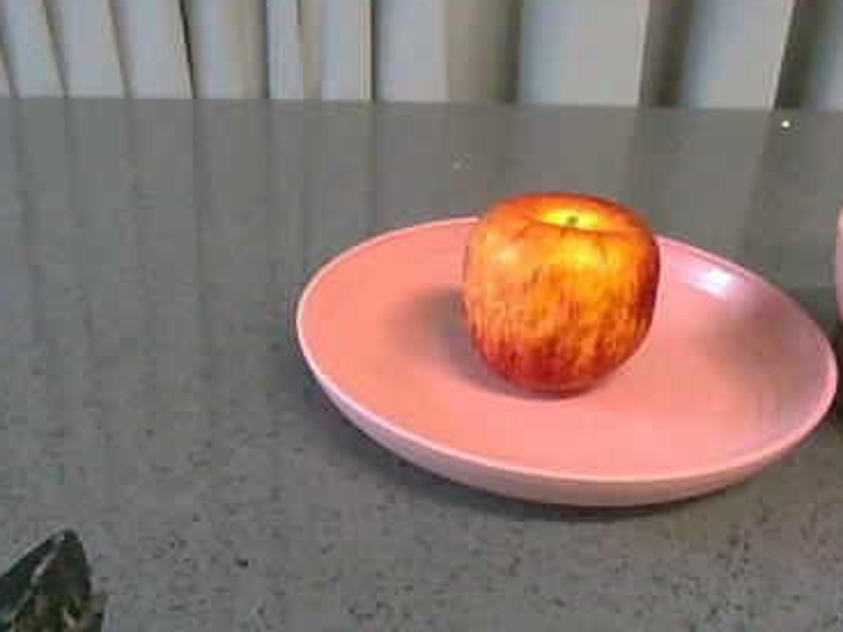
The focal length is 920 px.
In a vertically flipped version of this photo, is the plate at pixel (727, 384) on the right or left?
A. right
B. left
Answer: A.
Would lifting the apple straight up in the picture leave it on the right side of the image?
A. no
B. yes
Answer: B.
